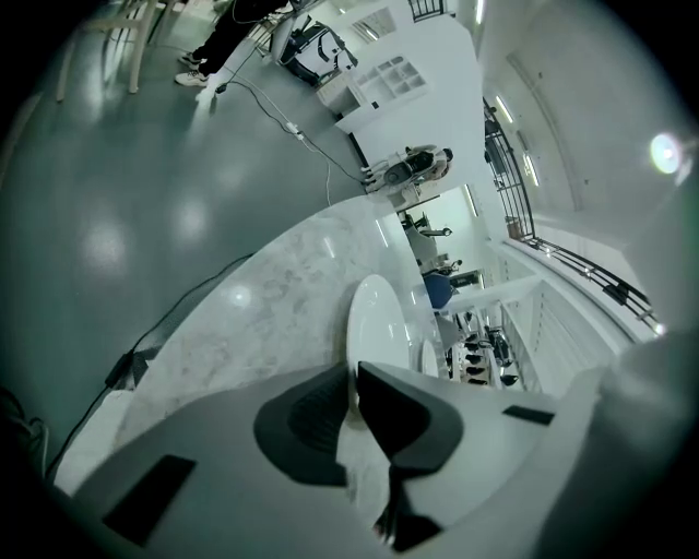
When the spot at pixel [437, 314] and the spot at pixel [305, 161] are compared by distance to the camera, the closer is the spot at pixel [305, 161].
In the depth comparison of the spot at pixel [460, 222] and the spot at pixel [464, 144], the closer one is the spot at pixel [464, 144].
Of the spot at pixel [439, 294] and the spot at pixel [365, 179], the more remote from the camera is the spot at pixel [365, 179].
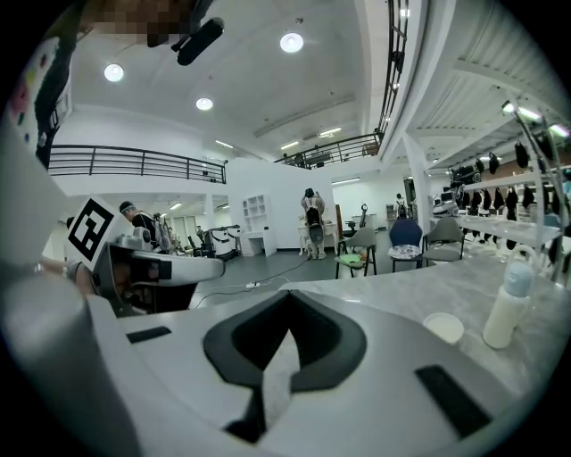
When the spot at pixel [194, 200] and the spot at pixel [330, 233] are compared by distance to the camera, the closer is the spot at pixel [330, 233].
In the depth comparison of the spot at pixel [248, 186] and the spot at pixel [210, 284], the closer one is the spot at pixel [210, 284].
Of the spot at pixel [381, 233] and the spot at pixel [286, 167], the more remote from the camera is the spot at pixel [381, 233].
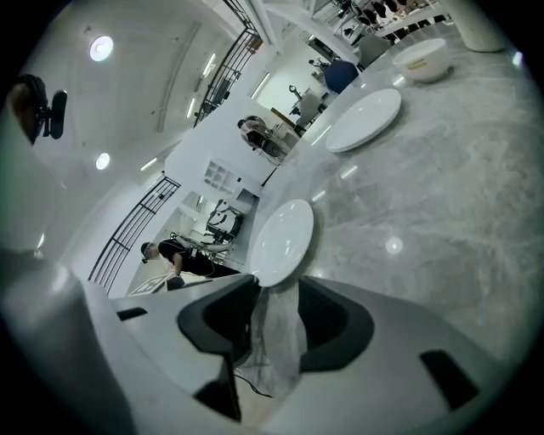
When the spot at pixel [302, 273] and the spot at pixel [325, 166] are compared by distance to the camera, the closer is the spot at pixel [302, 273].
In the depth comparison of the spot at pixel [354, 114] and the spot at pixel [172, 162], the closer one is the spot at pixel [354, 114].
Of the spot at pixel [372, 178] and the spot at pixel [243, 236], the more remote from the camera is the spot at pixel [243, 236].
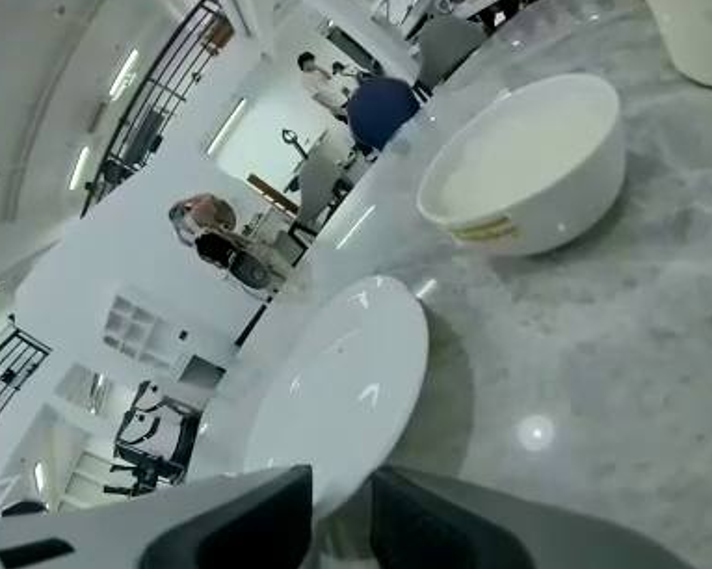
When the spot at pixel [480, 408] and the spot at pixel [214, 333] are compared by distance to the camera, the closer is the spot at pixel [480, 408].
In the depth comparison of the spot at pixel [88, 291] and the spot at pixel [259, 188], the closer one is the spot at pixel [88, 291].
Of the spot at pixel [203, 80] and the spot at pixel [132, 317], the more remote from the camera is the spot at pixel [203, 80].
